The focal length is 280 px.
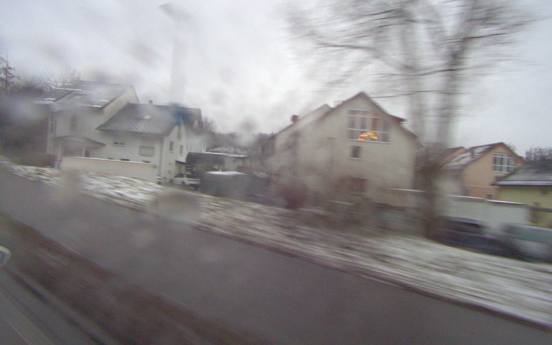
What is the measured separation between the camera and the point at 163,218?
6944 mm

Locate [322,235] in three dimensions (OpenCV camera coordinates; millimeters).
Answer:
(1043, 1218, 6528)

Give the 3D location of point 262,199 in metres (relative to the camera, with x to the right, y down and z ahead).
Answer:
(-0.55, 0.74, 11.04)

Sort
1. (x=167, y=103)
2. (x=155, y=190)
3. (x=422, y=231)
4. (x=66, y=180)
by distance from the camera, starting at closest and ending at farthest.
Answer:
(x=167, y=103)
(x=422, y=231)
(x=155, y=190)
(x=66, y=180)

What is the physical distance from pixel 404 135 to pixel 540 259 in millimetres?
19399

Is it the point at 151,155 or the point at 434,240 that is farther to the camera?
the point at 151,155

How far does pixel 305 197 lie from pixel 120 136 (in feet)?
105

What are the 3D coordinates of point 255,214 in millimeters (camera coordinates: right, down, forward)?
(-619, 952, 8168)

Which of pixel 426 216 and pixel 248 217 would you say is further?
pixel 426 216

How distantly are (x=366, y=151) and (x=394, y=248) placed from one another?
21.5m

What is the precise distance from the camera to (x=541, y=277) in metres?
5.08

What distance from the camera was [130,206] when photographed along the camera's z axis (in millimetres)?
7983

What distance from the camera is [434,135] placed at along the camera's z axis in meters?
9.32

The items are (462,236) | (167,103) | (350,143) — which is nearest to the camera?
(167,103)

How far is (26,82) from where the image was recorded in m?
47.3

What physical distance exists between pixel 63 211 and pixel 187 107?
371cm

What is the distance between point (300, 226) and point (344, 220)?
1083 millimetres

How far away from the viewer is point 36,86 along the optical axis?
48.6 metres

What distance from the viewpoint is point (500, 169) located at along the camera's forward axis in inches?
1900

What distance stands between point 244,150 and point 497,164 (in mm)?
47022

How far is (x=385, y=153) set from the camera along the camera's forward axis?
2645 cm

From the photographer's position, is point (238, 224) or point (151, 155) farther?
point (151, 155)

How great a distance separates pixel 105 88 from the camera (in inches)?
1419
